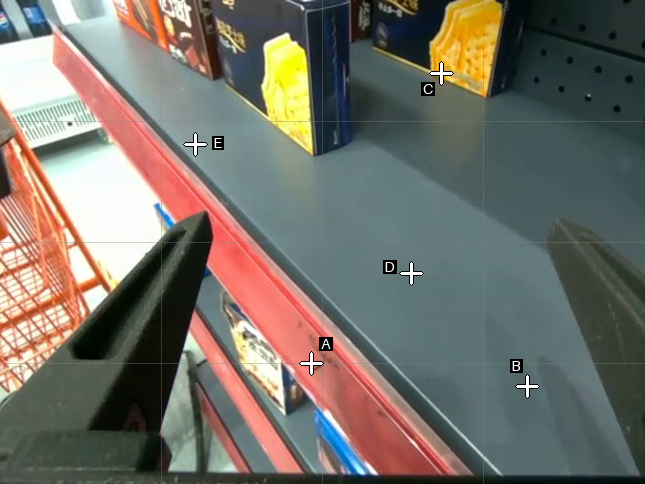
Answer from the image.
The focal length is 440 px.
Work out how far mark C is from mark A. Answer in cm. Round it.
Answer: 34 cm
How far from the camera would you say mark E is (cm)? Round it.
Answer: 39 cm
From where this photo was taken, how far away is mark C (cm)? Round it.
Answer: 45 cm
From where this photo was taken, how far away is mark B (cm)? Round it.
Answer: 22 cm
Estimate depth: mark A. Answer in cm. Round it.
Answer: 26 cm
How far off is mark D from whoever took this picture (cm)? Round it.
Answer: 27 cm
